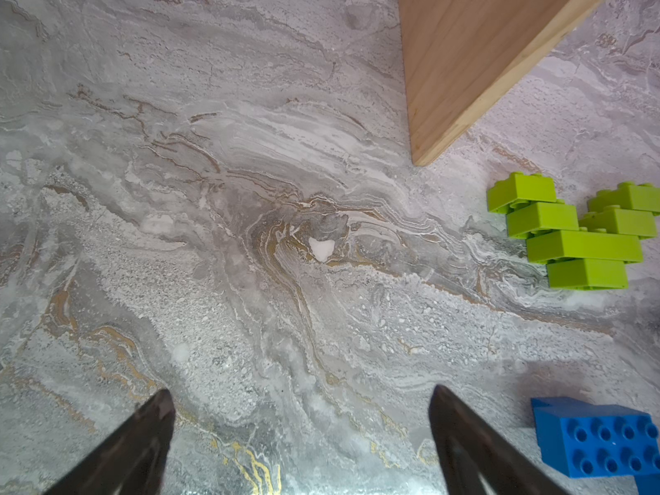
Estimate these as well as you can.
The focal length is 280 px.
Question: Which way and how far, horizontally and vertically, to line the fingers up with the blue brick at pixel (x=593, y=440)?
Answer: Right: 18.1 cm and down: 9.3 cm

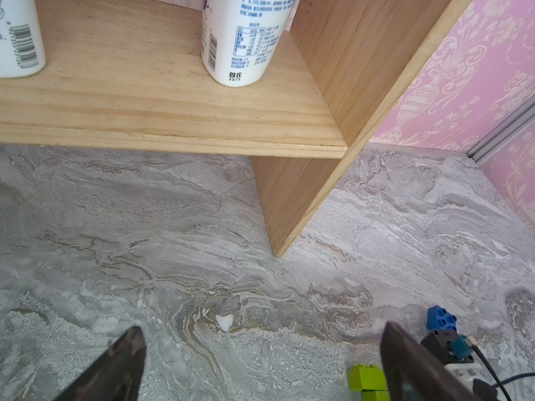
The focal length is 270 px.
Question: Which way and how far, horizontally and vertically, to line the fingers up with the small square green brick at pixel (x=376, y=399)?
Answer: Right: 12.4 cm and down: 25.0 cm

